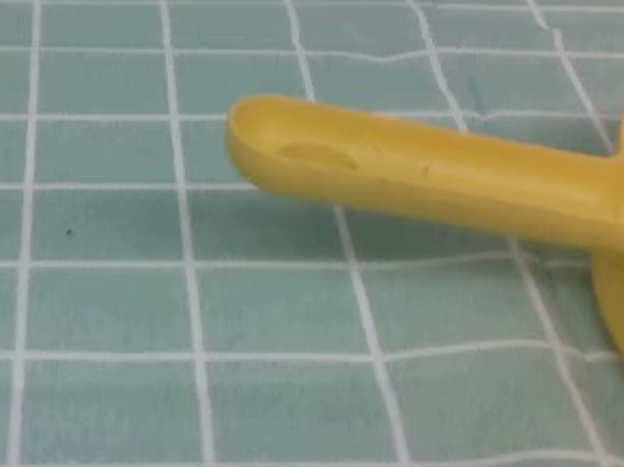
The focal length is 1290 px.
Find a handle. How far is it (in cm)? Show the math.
Pixel: (319, 151)
Edge pixels: (228, 135), (613, 208)
Size in the image = √((613 − 228)² + (208 − 135)²) = 392 px
True size ≈ 10.4 cm
Depth = focal length × true size / size in the image = 1290 × 10.4 / 392 = 34.2 cm
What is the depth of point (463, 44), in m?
0.515
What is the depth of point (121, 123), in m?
0.465
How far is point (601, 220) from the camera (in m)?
0.341
